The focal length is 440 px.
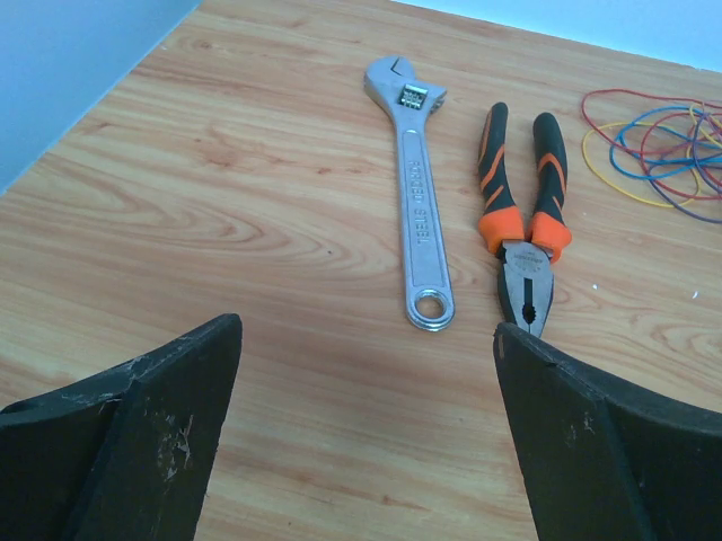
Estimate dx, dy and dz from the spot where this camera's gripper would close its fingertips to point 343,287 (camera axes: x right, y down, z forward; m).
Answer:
(-0.013, -0.011, 0.098)

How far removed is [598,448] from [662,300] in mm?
227

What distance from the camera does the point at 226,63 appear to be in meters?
0.362

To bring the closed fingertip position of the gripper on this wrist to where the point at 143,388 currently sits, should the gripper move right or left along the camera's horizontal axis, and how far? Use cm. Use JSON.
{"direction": "left", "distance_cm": 4.4}

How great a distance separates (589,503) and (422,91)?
0.313m

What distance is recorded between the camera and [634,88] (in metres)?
0.398

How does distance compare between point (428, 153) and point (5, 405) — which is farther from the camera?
point (428, 153)

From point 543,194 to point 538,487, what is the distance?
21.3 centimetres

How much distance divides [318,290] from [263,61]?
23.3 centimetres

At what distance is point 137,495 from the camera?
85 mm

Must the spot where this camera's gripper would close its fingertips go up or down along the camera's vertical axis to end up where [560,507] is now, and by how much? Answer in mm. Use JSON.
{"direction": "down", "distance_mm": 33}

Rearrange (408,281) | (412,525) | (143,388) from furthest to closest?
1. (408,281)
2. (412,525)
3. (143,388)

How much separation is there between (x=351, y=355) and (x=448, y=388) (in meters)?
0.051

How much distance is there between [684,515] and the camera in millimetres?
61

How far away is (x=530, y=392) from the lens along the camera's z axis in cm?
11.5

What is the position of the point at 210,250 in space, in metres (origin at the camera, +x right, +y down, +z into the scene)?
(-0.091, -0.014, 0.254)

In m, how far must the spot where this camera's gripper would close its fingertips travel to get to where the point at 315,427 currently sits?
0.078

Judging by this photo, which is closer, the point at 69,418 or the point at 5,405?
the point at 69,418

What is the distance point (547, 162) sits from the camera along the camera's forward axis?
11.68 inches

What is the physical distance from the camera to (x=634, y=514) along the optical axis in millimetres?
70

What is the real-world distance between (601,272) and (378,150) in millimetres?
169

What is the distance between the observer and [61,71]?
31.8 cm

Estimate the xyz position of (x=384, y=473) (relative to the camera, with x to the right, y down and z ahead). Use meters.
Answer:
(0.007, 0.088, 0.194)

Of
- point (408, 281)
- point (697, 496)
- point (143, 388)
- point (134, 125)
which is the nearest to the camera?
point (697, 496)

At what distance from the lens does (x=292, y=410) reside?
0.206 meters

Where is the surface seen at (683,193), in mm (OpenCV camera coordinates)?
(230, -59, 317)

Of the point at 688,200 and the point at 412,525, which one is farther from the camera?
the point at 688,200
